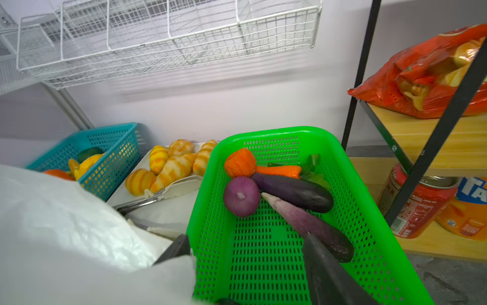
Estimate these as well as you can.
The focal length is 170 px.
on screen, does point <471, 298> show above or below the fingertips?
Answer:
Below
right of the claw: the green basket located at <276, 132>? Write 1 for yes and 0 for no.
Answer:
1
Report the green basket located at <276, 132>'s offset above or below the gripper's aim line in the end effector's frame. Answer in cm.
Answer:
Down 6.3 centimetres
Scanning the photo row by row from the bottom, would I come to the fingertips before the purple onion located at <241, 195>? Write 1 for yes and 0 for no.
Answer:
1
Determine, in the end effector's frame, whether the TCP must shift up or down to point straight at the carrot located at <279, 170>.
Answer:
Down
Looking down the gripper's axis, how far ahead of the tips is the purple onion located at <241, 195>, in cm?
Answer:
18.9 centimetres
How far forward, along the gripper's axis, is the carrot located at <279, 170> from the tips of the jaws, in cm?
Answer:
25.9 centimetres
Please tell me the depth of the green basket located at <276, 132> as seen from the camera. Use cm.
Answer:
39.7 centimetres
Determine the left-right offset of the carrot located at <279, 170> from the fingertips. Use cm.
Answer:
Right 7.9 centimetres
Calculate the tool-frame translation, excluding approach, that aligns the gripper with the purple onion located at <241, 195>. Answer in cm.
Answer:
Left 0.6 centimetres / down 13.5 centimetres
